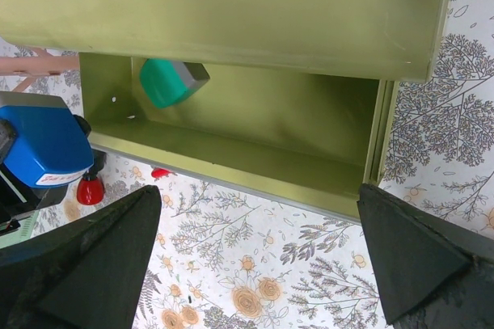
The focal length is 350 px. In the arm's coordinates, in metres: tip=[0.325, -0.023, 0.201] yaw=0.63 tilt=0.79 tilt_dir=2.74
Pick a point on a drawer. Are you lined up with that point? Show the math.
Drawer: at (277, 132)
Where the gripper would land if lowered vertically: (335, 142)
Offset right in the picture ≈ -0.046 m
Offset up in the picture ≈ 0.004 m
Picture right, in the arm's axes = (cos(yaw), sin(yaw)) = (cos(0.63), sin(0.63)) = (0.808, 0.589)
Picture up, in the arm's axes = (-sin(yaw), cos(yaw)) = (-0.589, 0.808)
Move = offset right × picture right + offset up × picture up = -0.046 × (0.808, 0.589) + 0.004 × (-0.589, 0.808) = (-0.040, -0.024) m
New position = tip + move = (0.325, -0.023) + (-0.040, -0.024) = (0.285, -0.047) m
Length of the move = √((-0.040)² + (-0.024)²) = 0.047 m
Lined up (within 0.02 m)? 0.047 ≥ 0.02, so no
